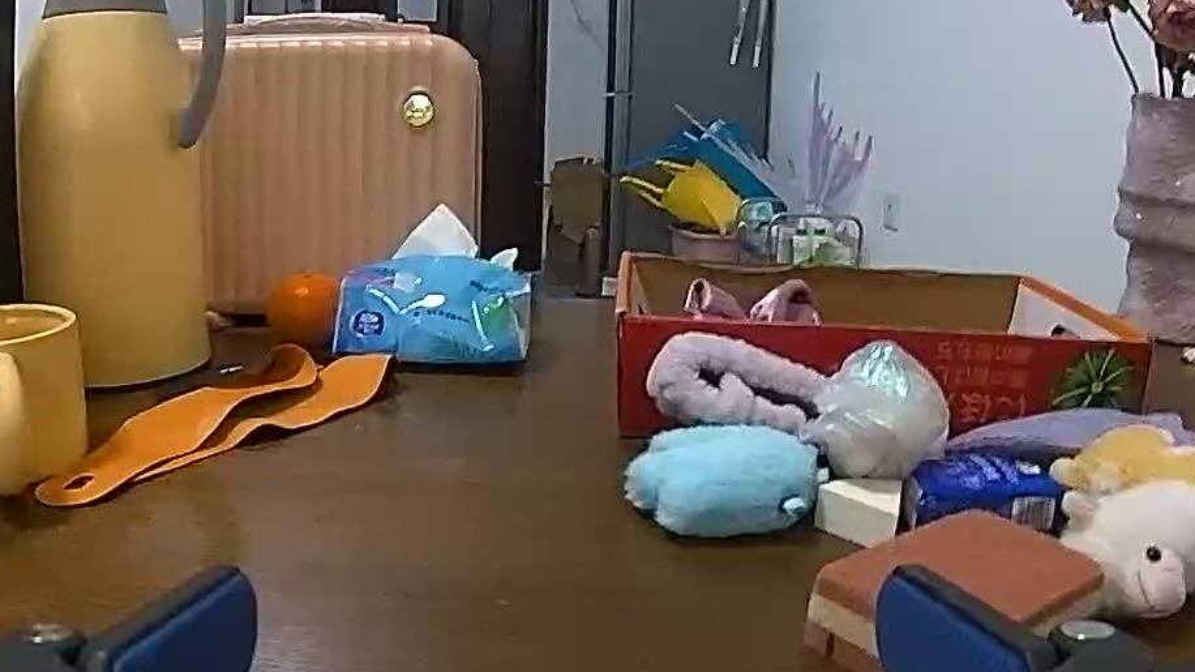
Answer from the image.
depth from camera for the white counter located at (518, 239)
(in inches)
not in the image
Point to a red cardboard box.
(992, 377)
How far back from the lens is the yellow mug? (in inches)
15.3 inches
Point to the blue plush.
(718, 484)
